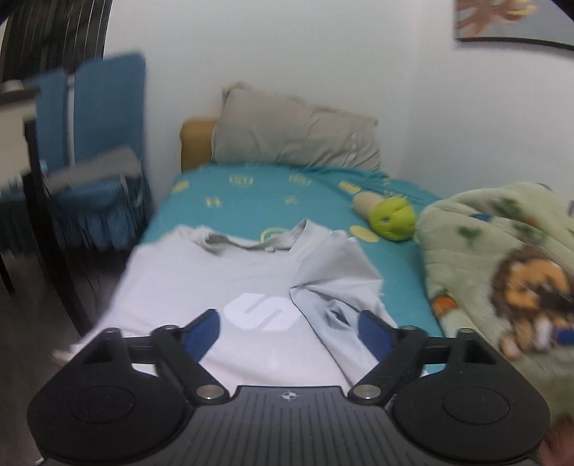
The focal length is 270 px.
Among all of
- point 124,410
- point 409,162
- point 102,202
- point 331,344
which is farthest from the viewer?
point 409,162

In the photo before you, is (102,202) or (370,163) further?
(370,163)

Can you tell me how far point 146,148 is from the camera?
1.029 meters

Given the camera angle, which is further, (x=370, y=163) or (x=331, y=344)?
(x=370, y=163)

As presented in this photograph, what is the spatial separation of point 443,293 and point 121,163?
3.516 ft

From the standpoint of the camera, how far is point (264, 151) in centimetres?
94.5

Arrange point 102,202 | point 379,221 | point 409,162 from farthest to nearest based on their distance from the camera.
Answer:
point 409,162
point 102,202
point 379,221

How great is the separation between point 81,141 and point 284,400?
133.2cm

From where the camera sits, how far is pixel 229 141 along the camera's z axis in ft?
3.035

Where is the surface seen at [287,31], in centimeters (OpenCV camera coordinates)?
(-0.6, -97.0, 89.2)

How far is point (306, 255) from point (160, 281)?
0.239 metres

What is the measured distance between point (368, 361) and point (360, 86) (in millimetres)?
1255

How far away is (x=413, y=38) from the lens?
0.971m

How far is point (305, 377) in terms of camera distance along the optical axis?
258mm

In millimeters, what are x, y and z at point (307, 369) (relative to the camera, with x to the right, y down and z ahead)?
(20, 128, 267)

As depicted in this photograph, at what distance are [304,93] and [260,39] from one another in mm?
329

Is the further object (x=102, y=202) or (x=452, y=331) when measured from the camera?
(x=102, y=202)

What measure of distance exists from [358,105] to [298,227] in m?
0.962

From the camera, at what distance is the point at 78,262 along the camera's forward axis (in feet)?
2.660

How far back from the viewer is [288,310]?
0.336 meters

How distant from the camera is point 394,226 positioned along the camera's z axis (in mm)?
590

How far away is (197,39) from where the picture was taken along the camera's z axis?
83.2cm

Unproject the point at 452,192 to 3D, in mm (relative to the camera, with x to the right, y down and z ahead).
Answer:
(729, -259, 1012)
